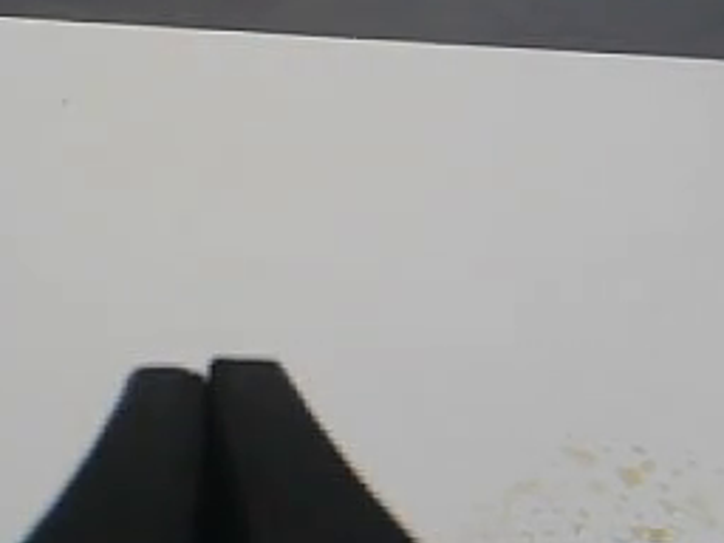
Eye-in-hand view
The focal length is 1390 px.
Quick sanity check: pixel (x=199, y=35) more than 0.28m out from the camera? Yes or no? yes
What's the depth to pixel (x=188, y=499)? About 0.092m.
Depth to pixel (x=332, y=156), please. Around 0.579m.
How far back from the lens is pixel (x=210, y=1)? Roughly 1.151m from the viewpoint.
Q: distance between pixel (x=216, y=403) and pixel (x=199, y=35)? Best guess: 0.581m.
Along the viewing direction, how far away is pixel (x=589, y=35)? The camera is 1.204m from pixel (x=589, y=35).
